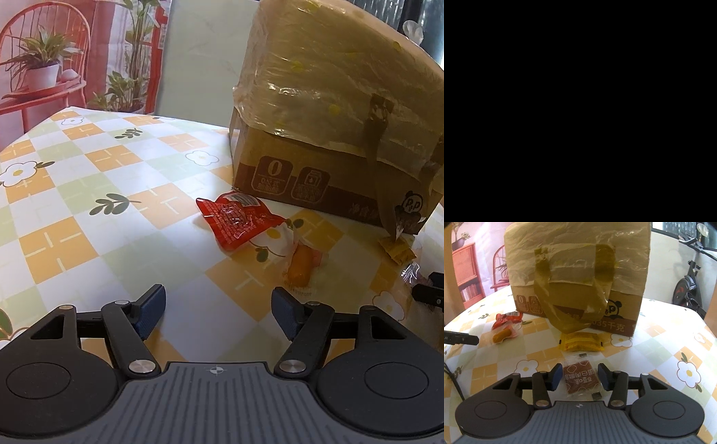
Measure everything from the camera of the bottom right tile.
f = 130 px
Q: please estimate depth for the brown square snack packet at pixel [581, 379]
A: Approx. 0.159 metres
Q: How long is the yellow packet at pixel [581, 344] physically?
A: Approx. 0.069 metres
